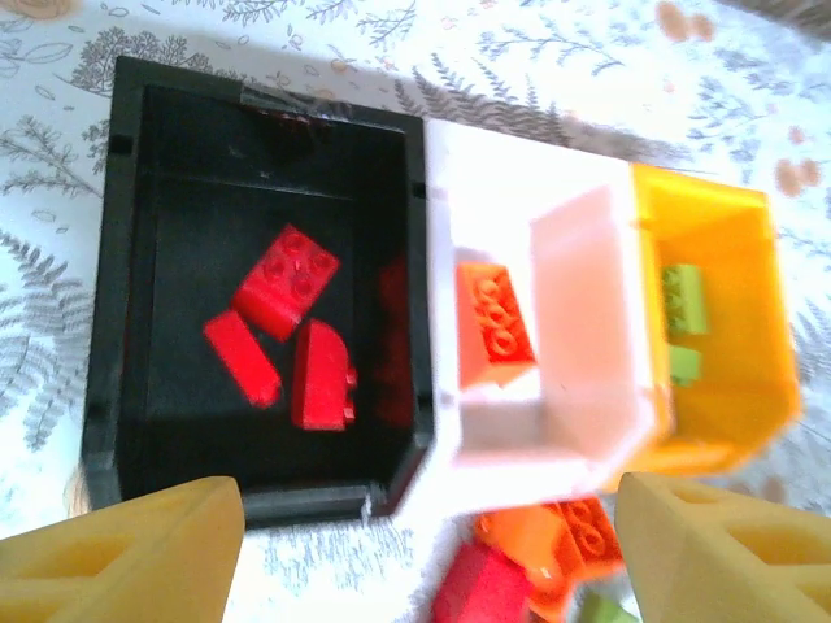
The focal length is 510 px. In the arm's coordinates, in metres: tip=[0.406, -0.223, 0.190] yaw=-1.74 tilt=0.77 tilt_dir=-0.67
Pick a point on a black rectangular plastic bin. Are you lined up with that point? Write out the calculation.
Black rectangular plastic bin: at (122, 325)
Going straight down, the gripper lands at: (281, 448)
Error right in the image ≈ -0.065 m
Error up in the image ≈ 0.046 m
Image right, in the arm's axes = (cos(yaw), sin(yaw)) = (cos(-1.74), sin(-1.74)) = (-0.168, -0.986)
Image up, in the arm's axes = (-sin(yaw), cos(yaw)) = (0.986, -0.168)
Move = error right · image right + error up · image up = -0.065 · (-0.168, -0.986) + 0.046 · (0.986, -0.168) = (0.056, 0.056) m
Goal = tip + move = (0.406, -0.223) + (0.056, 0.056) = (0.462, -0.167) m
Distance to move = √(0.056² + 0.056²) = 0.079 m
Lined up (within 0.02 m)? 0.079 ≥ 0.02, so no
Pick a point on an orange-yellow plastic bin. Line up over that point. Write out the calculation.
Orange-yellow plastic bin: at (745, 325)
Going straight down, the gripper lands at: (281, 448)
Error right in the image ≈ 0.278 m
Error up in the image ≈ 0.069 m
Image right, in the arm's axes = (cos(yaw), sin(yaw)) = (cos(-1.74), sin(-1.74)) = (-0.168, -0.986)
Image up, in the arm's axes = (-sin(yaw), cos(yaw)) = (0.986, -0.168)
Move = error right · image right + error up · image up = 0.278 · (-0.168, -0.986) + 0.069 · (0.986, -0.168) = (0.021, -0.286) m
Goal = tip + move = (0.406, -0.223) + (0.021, -0.286) = (0.427, -0.509) m
Distance to move = √(0.021² + (-0.286)²) = 0.287 m
Lined up before moving (within 0.02 m)? 0.287 ≥ 0.02, so no
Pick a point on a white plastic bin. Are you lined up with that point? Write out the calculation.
White plastic bin: at (520, 183)
Going straight down, the gripper lands at: (281, 448)
Error right in the image ≈ 0.114 m
Error up in the image ≈ 0.138 m
Image right, in the arm's axes = (cos(yaw), sin(yaw)) = (cos(-1.74), sin(-1.74)) = (-0.168, -0.986)
Image up, in the arm's axes = (-sin(yaw), cos(yaw)) = (0.986, -0.168)
Move = error right · image right + error up · image up = 0.114 · (-0.168, -0.986) + 0.138 · (0.986, -0.168) = (0.117, -0.136) m
Goal = tip + move = (0.406, -0.223) + (0.117, -0.136) = (0.523, -0.359) m
Distance to move = √(0.117² + (-0.136)²) = 0.179 m
Lined up (within 0.02 m)? 0.179 ≥ 0.02, so no
